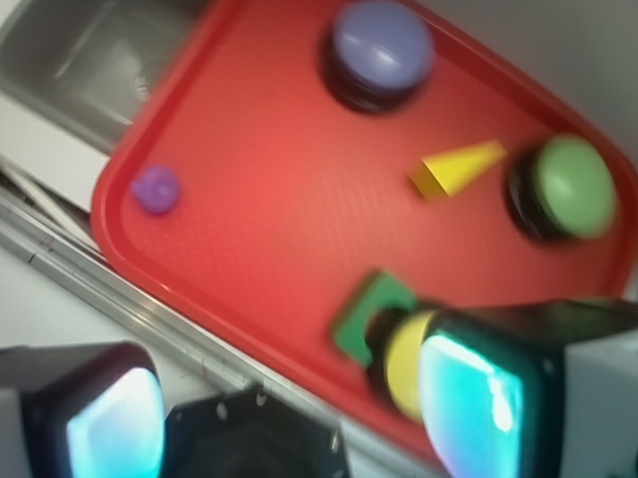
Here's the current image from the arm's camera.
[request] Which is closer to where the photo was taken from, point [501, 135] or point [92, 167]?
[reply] point [92, 167]
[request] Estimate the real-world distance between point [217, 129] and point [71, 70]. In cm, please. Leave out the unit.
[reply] 15.3
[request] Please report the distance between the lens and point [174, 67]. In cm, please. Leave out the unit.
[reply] 25.8
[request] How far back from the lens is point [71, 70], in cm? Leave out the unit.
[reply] 27.9
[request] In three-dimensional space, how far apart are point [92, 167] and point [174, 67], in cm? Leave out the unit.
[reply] 10.1
